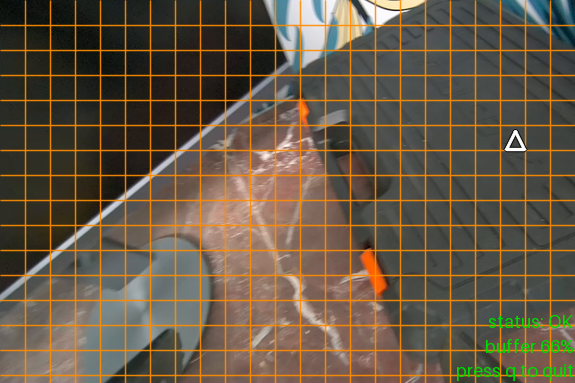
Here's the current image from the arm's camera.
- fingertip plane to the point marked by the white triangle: 173mm
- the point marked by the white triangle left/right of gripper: right
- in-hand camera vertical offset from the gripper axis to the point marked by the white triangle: up 17mm
